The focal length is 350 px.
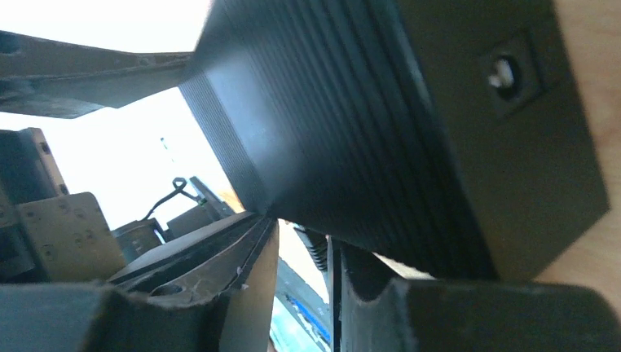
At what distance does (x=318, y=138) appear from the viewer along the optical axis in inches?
3.01

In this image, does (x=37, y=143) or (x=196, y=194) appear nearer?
(x=37, y=143)

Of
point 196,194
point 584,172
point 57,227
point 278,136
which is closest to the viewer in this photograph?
point 584,172

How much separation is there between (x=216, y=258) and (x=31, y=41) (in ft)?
0.30

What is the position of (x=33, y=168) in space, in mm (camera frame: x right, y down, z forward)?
(-118, -3, 148)

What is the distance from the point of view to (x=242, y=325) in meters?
0.08

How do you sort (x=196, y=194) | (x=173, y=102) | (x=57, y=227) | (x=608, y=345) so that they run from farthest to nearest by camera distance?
(x=196, y=194) → (x=173, y=102) → (x=57, y=227) → (x=608, y=345)

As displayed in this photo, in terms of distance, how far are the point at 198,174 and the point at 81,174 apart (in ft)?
0.93

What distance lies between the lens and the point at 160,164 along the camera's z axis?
0.69m

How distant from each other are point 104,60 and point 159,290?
0.298 ft

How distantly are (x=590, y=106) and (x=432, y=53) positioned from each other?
0.03 m

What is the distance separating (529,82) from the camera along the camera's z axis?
1.89 inches

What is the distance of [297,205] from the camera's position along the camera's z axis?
110 millimetres

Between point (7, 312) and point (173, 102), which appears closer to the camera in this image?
point (7, 312)

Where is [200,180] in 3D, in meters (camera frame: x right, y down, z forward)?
(-0.156, 0.006, 0.500)

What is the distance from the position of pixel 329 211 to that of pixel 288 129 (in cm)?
2.4

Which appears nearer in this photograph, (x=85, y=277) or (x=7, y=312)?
(x=7, y=312)

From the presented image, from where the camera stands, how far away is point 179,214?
45.3 cm

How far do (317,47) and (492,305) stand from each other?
47mm

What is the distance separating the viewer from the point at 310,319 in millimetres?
316

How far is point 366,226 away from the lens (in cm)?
8.0

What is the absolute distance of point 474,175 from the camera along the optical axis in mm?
49

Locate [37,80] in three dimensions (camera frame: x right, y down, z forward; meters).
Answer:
(-0.084, -0.029, 0.107)
